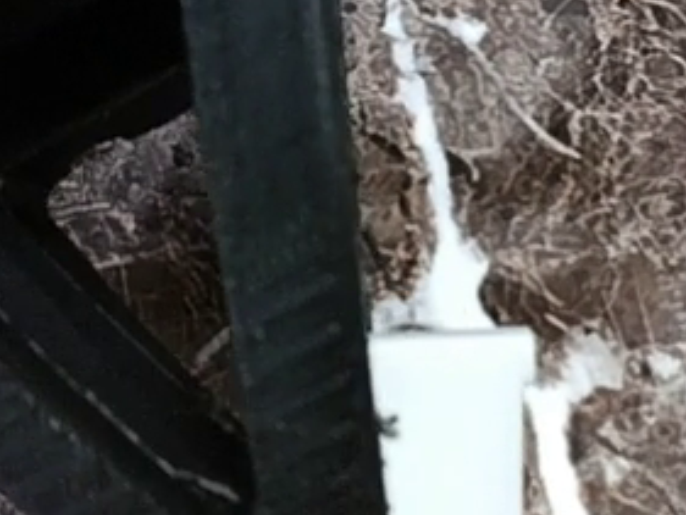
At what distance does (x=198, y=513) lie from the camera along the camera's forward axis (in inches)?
2.55

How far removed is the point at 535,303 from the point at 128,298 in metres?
0.076

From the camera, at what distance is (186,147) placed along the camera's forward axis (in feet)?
0.554

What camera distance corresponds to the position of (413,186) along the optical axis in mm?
154

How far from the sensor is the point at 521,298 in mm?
140

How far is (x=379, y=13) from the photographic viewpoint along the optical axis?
0.173 metres

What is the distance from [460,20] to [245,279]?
0.410 feet

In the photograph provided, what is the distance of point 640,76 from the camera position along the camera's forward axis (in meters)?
0.152

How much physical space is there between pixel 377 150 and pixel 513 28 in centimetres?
3.9

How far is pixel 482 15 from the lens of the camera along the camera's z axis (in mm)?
166

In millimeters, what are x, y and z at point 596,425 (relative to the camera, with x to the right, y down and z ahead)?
(40, 27, 128)

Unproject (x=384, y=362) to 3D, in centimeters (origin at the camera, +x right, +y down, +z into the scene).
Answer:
(0.4, 1.1, 9.1)

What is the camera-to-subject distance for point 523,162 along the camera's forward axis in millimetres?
150

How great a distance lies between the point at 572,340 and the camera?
135mm

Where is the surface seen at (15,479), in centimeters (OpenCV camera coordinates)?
(-2.6, 1.7, 6.1)

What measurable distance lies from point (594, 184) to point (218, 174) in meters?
0.105

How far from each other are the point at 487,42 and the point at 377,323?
0.205ft
